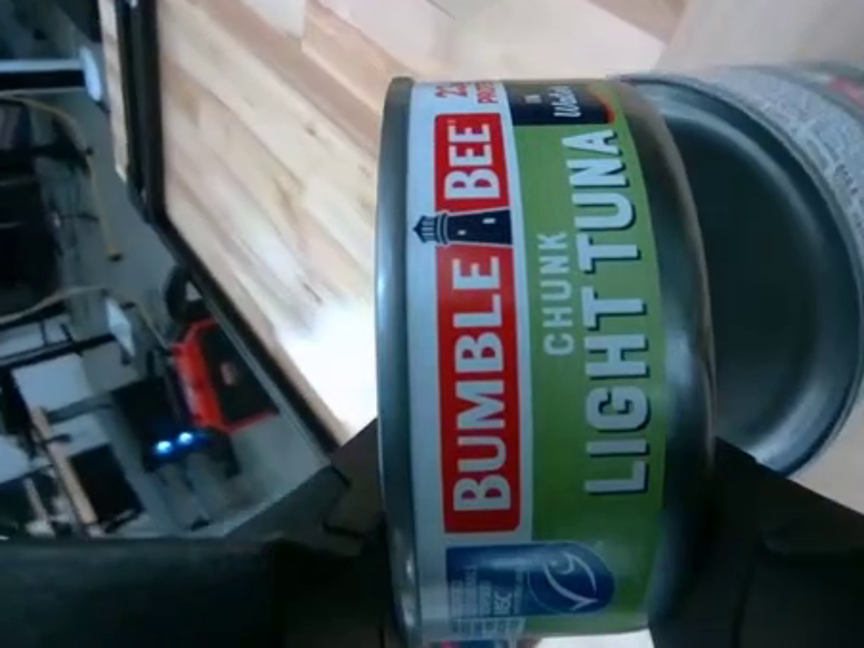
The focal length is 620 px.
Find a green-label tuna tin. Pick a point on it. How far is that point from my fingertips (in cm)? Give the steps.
Where the fingertips would meet: at (516, 417), depth ~ 11.0 cm
Green-label tuna tin: at (543, 341), depth ~ 6.1 cm
Forward = object depth - fingertip depth = 6.1 - 11.0 = -4.9 cm
Right of the fingertips ~ -0.2 cm
Down from the fingertips ~ -1.6 cm
Distance = sqrt(forward**2 + right**2 + down**2) = sqrt((-4.9)**2 + (-0.2)**2 + (-1.6)**2) = 5.2 cm
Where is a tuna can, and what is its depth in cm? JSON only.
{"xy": [782, 167], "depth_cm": 10.1}
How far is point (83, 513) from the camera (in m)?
3.29
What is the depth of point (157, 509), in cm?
351.8
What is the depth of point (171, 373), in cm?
286.5
